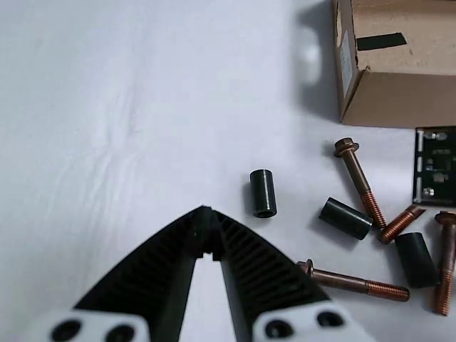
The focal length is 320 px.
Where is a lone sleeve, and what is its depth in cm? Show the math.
Pixel: (263, 193)
Edges: (260, 169), (266, 217)
Apparent size = √((266 - 260)² + (217 - 169)²) = 48 px
Physical size ≈ 3.9 cm
Depth = focal length · physical size / apparent size = 320 · 3.9 / 48 = 26.0 cm
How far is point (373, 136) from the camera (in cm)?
28.3
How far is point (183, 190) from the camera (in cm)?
26.8
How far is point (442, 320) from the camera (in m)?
0.208
